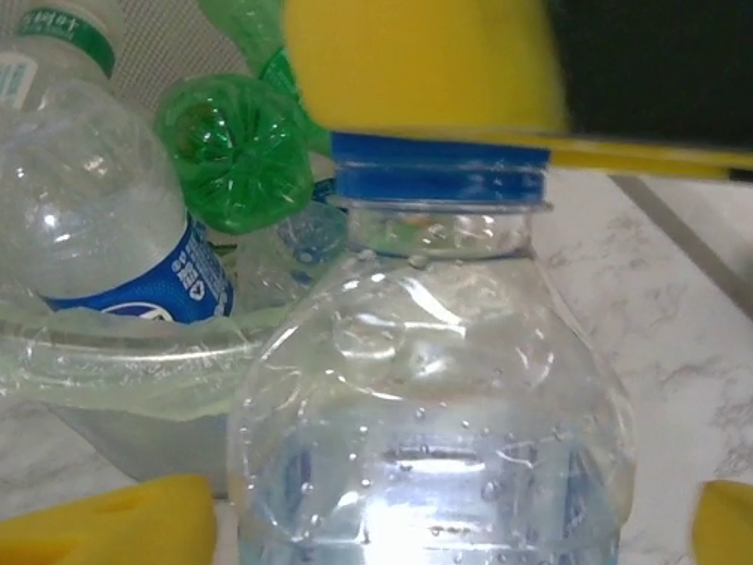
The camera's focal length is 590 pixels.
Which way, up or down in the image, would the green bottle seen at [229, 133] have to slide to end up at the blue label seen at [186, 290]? Down.
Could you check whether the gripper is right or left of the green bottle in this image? Right.
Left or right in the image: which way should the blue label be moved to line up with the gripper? Right.
